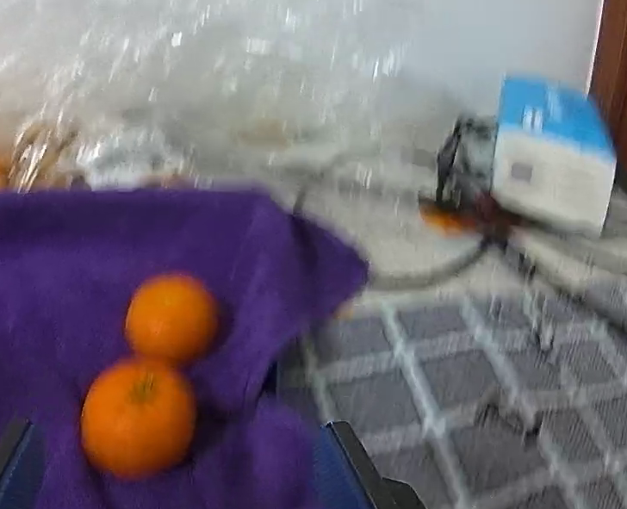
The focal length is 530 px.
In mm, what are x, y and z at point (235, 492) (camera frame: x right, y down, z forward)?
(-23, 79, 164)

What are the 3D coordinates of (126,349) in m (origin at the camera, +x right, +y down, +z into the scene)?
(-0.083, 0.043, 0.225)

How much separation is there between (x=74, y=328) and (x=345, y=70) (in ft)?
0.784

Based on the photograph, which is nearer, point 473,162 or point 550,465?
point 550,465

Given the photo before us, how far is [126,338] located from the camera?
0.230 metres

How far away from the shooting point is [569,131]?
33.5 cm

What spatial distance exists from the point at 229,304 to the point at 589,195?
0.254m

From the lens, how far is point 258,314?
21.6cm

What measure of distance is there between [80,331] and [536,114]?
1.076ft

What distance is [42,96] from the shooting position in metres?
0.325

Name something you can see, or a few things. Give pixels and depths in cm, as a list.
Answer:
- stem-dimpled mandarin [139, 417]: 16.5 cm

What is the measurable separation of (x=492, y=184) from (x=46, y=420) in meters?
0.308

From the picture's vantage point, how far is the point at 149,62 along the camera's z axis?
12.64 inches

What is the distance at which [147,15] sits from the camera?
1.079 feet

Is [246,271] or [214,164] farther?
[214,164]

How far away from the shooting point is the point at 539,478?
0.185m

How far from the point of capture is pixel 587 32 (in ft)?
1.479

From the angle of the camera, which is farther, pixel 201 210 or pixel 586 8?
pixel 586 8
